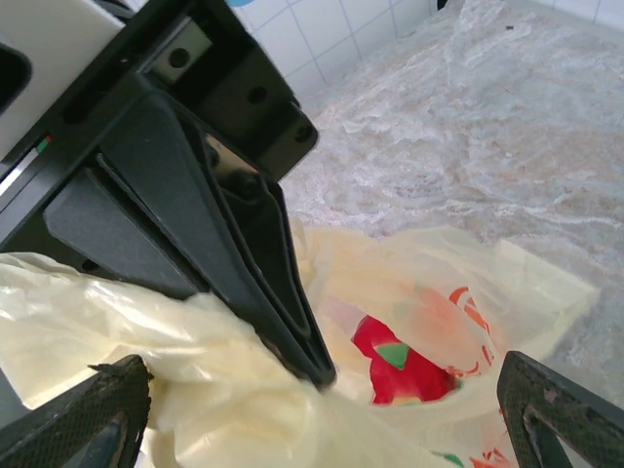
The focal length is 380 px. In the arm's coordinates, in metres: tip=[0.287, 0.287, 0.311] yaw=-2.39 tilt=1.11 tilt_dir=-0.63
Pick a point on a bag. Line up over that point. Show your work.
Bag: at (280, 426)
Going straight down, the gripper lands at: (323, 373)
Error right in the image ≈ -0.007 m
Error up in the image ≈ -0.013 m
Image right, in the arm's axes = (cos(yaw), sin(yaw)) = (cos(-2.39), sin(-2.39)) = (-0.731, -0.683)
Image up, in the arm's axes = (-sin(yaw), cos(yaw)) = (0.683, -0.731)
Move = error right × image right + error up × image up = -0.007 × (-0.731, -0.683) + (-0.013) × (0.683, -0.731) = (-0.004, 0.014) m
New position = tip + move = (0.287, 0.287) + (-0.004, 0.014) = (0.283, 0.301) m
Distance to move = √((-0.004)² + 0.014²) = 0.015 m
Lined up before moving (within 0.02 m)? 0.015 < 0.02, so yes
